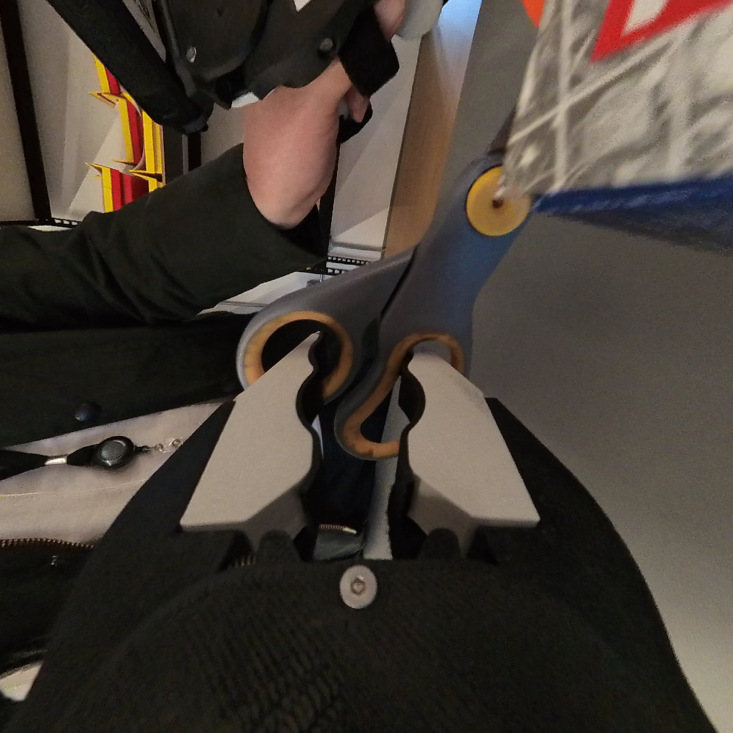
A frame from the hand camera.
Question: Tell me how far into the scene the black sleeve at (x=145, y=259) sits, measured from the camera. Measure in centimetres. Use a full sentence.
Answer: The distance from the camera to the black sleeve at (x=145, y=259) is 28.1 centimetres.

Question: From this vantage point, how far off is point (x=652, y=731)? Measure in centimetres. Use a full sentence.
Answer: In this image, the depth of point (x=652, y=731) is roughly 3.9 centimetres.

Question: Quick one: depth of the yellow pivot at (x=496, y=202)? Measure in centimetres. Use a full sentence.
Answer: The yellow pivot at (x=496, y=202) has a depth from the camera of 8.2 centimetres.

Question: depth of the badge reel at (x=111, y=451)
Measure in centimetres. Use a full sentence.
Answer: The camera sees the badge reel at (x=111, y=451) at a depth of 30.6 centimetres.

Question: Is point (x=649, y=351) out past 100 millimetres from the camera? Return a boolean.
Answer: True

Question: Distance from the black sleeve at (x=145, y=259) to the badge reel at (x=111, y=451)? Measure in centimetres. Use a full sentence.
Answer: The real-world distance between the badge reel at (x=111, y=451) and the black sleeve at (x=145, y=259) is approximately 18.2 centimetres.

